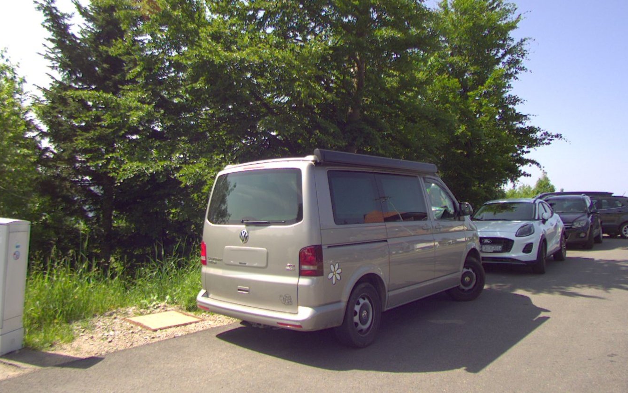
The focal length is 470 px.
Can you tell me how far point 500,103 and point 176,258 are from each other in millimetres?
15212

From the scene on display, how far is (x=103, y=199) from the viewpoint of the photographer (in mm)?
12266

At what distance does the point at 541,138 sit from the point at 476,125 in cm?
495

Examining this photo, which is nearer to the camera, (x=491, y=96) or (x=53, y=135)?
(x=53, y=135)

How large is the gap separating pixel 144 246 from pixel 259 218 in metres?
9.04

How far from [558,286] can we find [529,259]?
137 centimetres

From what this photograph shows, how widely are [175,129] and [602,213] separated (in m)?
16.8

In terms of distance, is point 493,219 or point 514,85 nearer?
point 493,219

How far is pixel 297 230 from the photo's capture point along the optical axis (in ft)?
14.7

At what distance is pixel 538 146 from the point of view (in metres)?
18.4

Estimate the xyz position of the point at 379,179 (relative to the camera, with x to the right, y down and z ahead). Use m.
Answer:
(0.75, -0.20, 5.51)

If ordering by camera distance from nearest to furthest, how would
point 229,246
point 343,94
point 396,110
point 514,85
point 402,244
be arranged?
point 229,246 < point 402,244 < point 343,94 < point 396,110 < point 514,85

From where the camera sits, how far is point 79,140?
9.65 m

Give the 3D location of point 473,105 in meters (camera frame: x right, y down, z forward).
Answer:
(5.28, -2.92, 16.16)

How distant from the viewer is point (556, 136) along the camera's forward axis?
1897 cm

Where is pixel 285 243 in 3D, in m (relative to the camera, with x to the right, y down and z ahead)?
(-0.28, 0.44, 4.55)

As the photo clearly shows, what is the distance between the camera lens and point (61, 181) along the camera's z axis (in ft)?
35.0

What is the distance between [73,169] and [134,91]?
8.32 feet

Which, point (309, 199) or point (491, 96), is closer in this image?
point (309, 199)

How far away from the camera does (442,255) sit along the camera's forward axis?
6.39 m

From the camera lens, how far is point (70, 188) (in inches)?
426

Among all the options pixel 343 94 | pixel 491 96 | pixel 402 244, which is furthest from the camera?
pixel 491 96

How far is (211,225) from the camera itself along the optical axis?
5300mm
